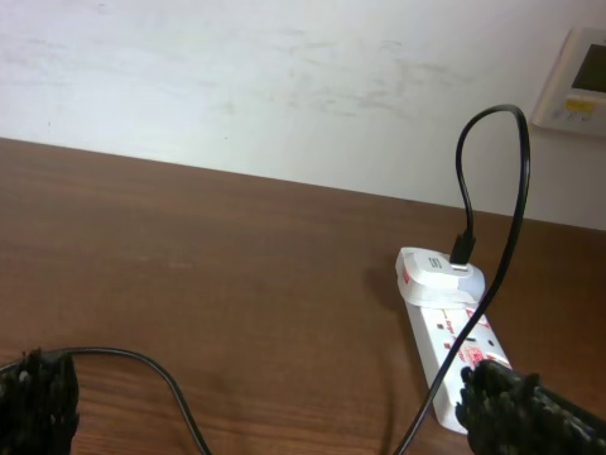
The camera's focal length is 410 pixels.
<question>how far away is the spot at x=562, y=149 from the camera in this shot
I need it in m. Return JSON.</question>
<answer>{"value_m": 0.605}</answer>
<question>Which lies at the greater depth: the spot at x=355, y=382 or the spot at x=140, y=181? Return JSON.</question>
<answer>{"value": "spot at x=140, y=181"}</answer>
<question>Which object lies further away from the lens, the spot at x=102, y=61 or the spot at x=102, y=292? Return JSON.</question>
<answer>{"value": "spot at x=102, y=61"}</answer>
